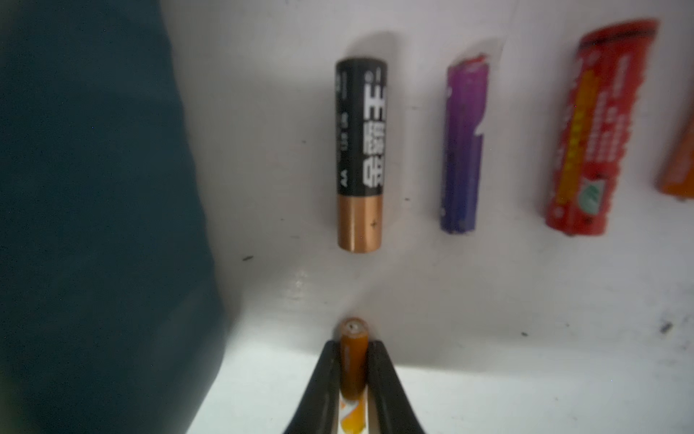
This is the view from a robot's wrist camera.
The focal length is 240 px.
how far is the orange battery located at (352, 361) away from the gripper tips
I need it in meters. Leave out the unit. 0.011
